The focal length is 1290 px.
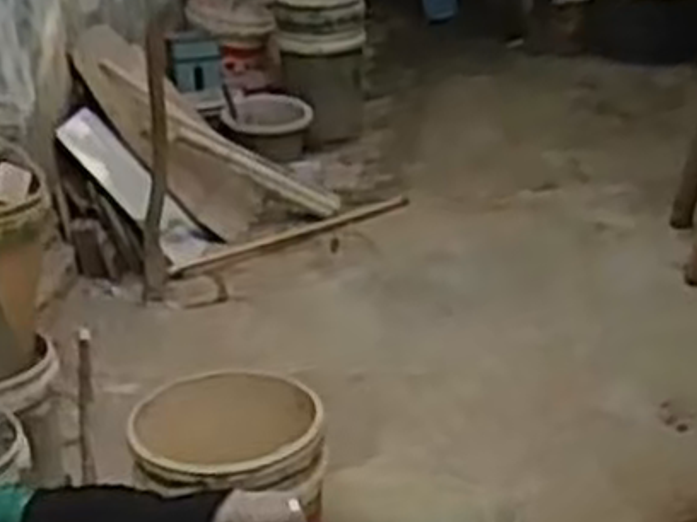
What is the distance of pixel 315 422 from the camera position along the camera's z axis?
2.244m

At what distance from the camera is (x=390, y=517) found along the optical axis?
2577 millimetres

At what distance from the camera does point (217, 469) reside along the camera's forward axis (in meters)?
2.111

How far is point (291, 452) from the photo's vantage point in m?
2.145

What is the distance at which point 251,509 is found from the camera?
174.2 centimetres

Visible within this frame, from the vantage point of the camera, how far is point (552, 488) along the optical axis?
2.714m

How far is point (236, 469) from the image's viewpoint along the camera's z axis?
210.8 cm

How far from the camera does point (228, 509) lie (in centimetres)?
175.1
